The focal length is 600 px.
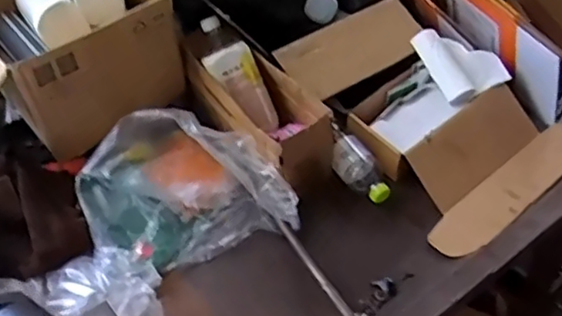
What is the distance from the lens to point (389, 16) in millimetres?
1061

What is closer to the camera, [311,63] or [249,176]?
[249,176]

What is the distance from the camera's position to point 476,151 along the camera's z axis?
3.212 feet

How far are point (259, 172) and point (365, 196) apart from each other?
0.599ft

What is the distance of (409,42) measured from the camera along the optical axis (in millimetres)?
1059

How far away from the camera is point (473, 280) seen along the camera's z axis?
849 mm

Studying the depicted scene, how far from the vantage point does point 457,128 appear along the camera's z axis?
97.4cm

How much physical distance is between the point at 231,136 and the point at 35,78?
293 millimetres

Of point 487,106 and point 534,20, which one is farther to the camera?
point 534,20

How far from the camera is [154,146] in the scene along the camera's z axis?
3.257 feet

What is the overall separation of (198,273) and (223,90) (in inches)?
11.43

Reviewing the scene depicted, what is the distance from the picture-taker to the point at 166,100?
1.024 m

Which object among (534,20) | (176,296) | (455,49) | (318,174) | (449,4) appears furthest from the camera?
(534,20)

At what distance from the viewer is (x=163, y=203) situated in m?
0.920

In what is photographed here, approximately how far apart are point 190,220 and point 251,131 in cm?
17.4

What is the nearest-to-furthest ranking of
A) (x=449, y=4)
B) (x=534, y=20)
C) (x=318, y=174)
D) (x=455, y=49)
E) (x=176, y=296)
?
1. (x=176, y=296)
2. (x=318, y=174)
3. (x=455, y=49)
4. (x=449, y=4)
5. (x=534, y=20)

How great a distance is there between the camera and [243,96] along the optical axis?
3.210 ft

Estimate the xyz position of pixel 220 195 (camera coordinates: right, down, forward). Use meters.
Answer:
(-0.095, 0.059, 0.946)

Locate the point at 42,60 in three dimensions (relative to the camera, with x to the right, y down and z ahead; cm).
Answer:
(-33.9, -13.8, 85.0)

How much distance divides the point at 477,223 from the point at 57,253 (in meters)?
0.642

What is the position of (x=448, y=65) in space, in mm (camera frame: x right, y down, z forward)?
(293, -161, 1051)

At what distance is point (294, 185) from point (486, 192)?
0.317m
